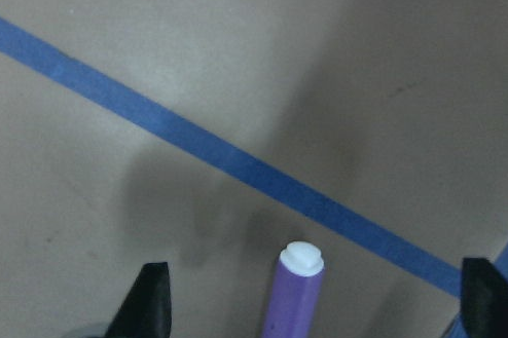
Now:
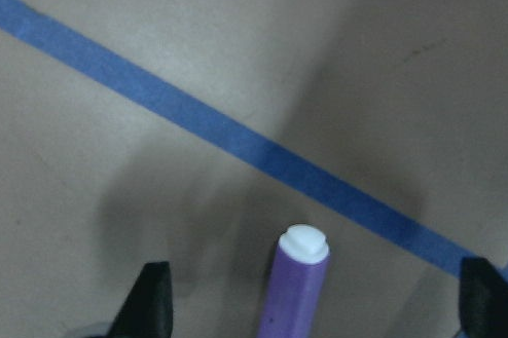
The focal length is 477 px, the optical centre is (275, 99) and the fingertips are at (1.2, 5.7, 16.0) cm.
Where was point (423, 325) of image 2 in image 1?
[409, 331]
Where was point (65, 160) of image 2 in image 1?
[91, 186]
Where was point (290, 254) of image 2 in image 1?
[289, 268]
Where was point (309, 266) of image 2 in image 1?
[306, 278]
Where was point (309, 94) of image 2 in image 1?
[305, 126]
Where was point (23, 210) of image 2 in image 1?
[53, 229]
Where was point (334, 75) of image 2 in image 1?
[327, 110]
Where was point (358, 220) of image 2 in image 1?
[350, 237]
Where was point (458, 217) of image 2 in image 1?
[439, 234]
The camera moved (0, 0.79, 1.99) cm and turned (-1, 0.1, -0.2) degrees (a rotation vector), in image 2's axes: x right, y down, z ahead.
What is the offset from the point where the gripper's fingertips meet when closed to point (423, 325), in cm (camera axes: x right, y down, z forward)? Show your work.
In image 1: (409, 331)
Lens distortion: small
Without the rotation = (409, 331) rotated by (1, -0.1, 0.2) degrees = (406, 321)
Shift in x = 406 − 423 = -17 px
Pixels from centre = 406 − 275 = 131 px
Depth = (focal length × move right − pixels from centre × move ahead) ÷ shift = (477 × 0 − 131 × 1.99) ÷ (-17) = (0 − 260.69) ÷ (-17) = -260.69 ÷ (-17) = 15.3 cm
Right of the camera = (x − centre x) × depth ÷ focal length = (423 − 275) × 15.3 ÷ 477 = 4.7 cm
Down from the camera = (y − centre y) × depth ÷ focal length = (325 − 99) × 15.3 ÷ 477 = 7.2 cm
From the fingertips = (right, down, depth) − fingertips = (4.7, 7.2, 15.3) − (1.2, 5.7, 16.0) = (3.5, 1.5, -0.7) cm
Would the fingertips close on that exact spot? maybe
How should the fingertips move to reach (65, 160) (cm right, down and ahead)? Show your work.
In image 1: (91, 186)
Lens distortion: small
Without the rotation = (91, 186) rotated by (1, -0.1, 0.2) degrees = (90, 177)
Shift in x = 90 − 65 = 25 px
Pixels from centre = 90 − 275 = -185 px
Depth = (focal length × move right − pixels from centre × move ahead) ÷ shift = (477 × 0 − (-185) × 1.99) ÷ 25 = (0 − (-368.15)) ÷ 25 = 368.15 ÷ 25 = 14.7 cm
Right of the camera = (x − centre x) × depth ÷ focal length = (65 − 275) × 14.7 ÷ 477 = -6.5 cm
Down from the camera = (y − centre y) × depth ÷ focal length = (160 − 99) × 14.7 ÷ 477 = 1.9 cm
From the fingertips = (right, down, depth) − fingertips = (-6.5, 1.9, 14.7) − (1.2, 5.7, 16.0) = (-7.7, -3.8, -1.3) cm
Would the fingertips close on that exact spot? no
